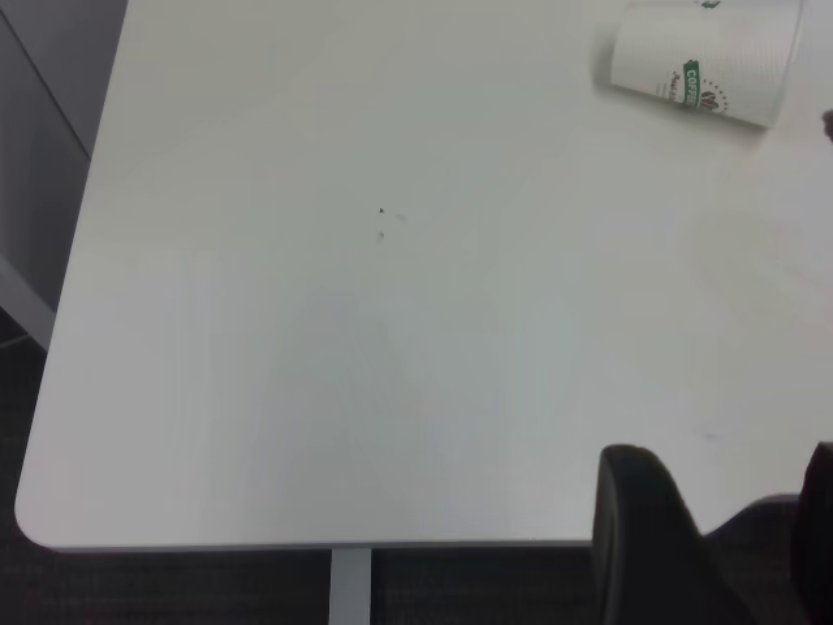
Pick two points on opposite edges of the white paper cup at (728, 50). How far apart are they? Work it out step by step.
Real size ~ 11.8 cm
Edge pixels: (621, 25), (787, 64)
Size in pixels = sqrt((787 - 621)**2 + (64 - 25)**2) = 171 px
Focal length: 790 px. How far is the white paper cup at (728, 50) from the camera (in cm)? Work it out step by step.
Distance from the camera = focal length * real size / size in pixels = 790 * 11.8 / 171 = 54.5 cm
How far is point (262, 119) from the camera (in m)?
0.61
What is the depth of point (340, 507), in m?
0.49
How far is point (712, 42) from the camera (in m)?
0.53
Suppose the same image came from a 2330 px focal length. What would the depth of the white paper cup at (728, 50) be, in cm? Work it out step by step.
Distance from the camera = focal length * real size / size in pixels = 2330 * 11.8 / 171 = 160.8 cm
